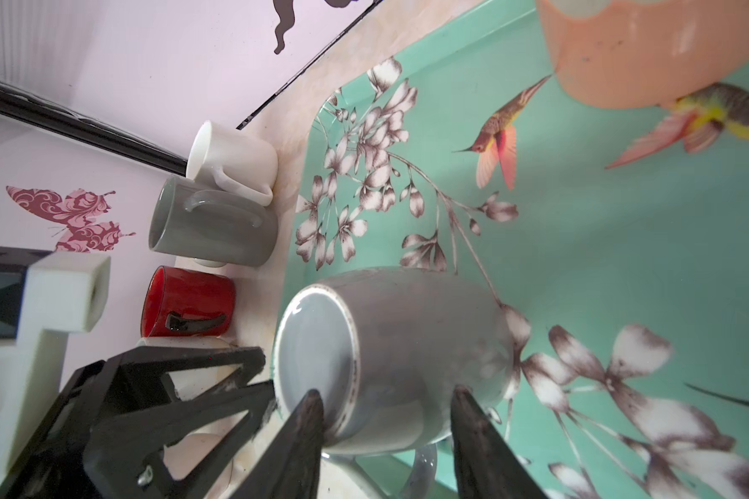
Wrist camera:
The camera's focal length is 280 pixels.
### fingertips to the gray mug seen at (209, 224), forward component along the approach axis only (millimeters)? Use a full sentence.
The remaining forward travel before the fingers are even with the gray mug seen at (209, 224) is 216 millimeters.

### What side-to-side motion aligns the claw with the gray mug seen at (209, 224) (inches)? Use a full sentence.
The left-right offset of the gray mug seen at (209, 224) with respect to the end effector is 7.5 inches to the left.

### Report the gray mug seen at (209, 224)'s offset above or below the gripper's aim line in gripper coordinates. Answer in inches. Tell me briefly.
Move 1.2 inches down.

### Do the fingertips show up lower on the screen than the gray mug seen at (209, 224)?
Yes.

